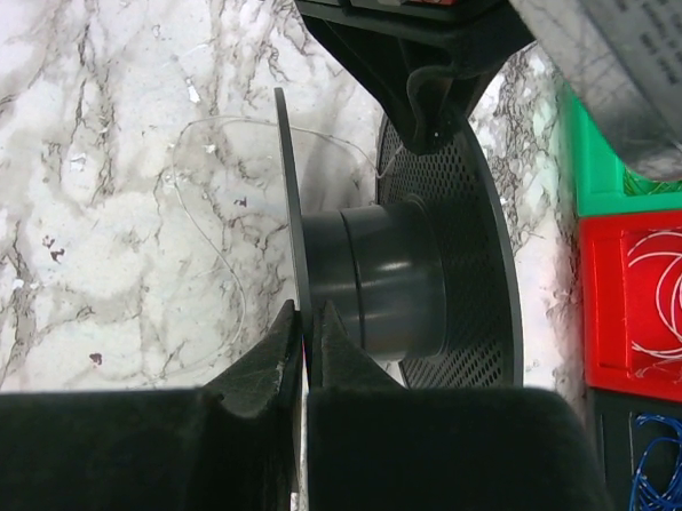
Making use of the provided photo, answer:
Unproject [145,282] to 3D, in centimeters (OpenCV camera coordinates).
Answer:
(-14.1, 2.0, 32.2)

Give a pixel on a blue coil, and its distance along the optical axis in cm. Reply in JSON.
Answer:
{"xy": [664, 478], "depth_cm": 34.6}

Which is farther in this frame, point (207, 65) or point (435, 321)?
point (207, 65)

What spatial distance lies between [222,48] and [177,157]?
0.088 m

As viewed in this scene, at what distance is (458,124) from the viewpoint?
16.4cm

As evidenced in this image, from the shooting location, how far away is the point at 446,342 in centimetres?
19.7

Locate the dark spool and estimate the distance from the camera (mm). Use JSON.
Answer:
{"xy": [383, 277], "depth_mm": 190}

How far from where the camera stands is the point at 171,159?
12.79 inches

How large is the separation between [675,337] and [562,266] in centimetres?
10.6

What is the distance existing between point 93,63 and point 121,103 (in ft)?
0.118

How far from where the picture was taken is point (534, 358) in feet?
1.137

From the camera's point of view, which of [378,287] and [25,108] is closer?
[378,287]

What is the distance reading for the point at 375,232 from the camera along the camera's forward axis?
19.7 cm

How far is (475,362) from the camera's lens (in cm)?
17.2

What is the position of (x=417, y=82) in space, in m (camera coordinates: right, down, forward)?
(0.022, -0.050, 0.128)

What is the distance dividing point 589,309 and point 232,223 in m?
0.263

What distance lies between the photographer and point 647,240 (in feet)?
1.143

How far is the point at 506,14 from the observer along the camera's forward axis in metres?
0.089
